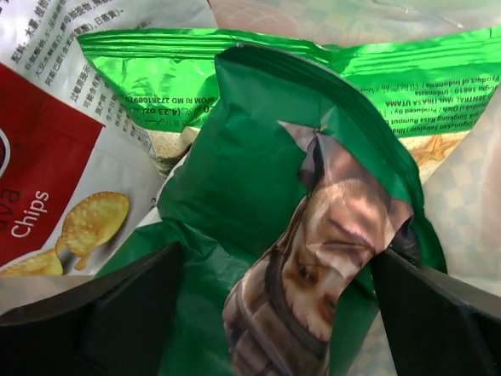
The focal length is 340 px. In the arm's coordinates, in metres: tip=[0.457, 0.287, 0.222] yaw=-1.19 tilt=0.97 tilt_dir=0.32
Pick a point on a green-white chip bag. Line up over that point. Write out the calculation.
Green-white chip bag: pixel (169, 77)
Going straight down, the gripper lands at: (275, 250)
Error right in the picture ~ -0.045 m
Error up in the picture ~ 0.071 m
Picture right, in the arm's axes = (cos(yaw), sin(yaw)) = (cos(-1.19), sin(-1.19)) = (0.372, -0.928)
Picture up, in the arm's axes = (-sin(yaw), cos(yaw)) = (0.928, 0.372)
Move = error right * picture right + error up * picture up = -0.045 * (0.372, -0.928) + 0.071 * (0.928, 0.372) = (0.049, 0.068) m
New position = tip + move = (0.457, 0.287) + (0.049, 0.068) = (0.506, 0.355) m
Distance to move = sqrt(0.049**2 + 0.068**2) = 0.084 m
Lined up to begin with (within 0.02 m)? 0.084 >= 0.02, so no
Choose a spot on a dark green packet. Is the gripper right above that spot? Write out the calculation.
Dark green packet: pixel (246, 188)
Going straight down, the gripper lands at: (275, 250)
Error right in the picture ~ -0.013 m
Error up in the picture ~ 0.025 m
Picture right, in the arm's axes = (cos(yaw), sin(yaw)) = (cos(-1.19), sin(-1.19)) = (0.372, -0.928)
Picture up, in the arm's axes = (-sin(yaw), cos(yaw)) = (0.928, 0.372)
Move = error right * picture right + error up * picture up = -0.013 * (0.372, -0.928) + 0.025 * (0.928, 0.372) = (0.018, 0.021) m
New position = tip + move = (0.457, 0.287) + (0.018, 0.021) = (0.475, 0.308) m
Distance to move = sqrt(0.018**2 + 0.021**2) = 0.028 m
Lined up (within 0.02 m)? 0.028 >= 0.02, so no
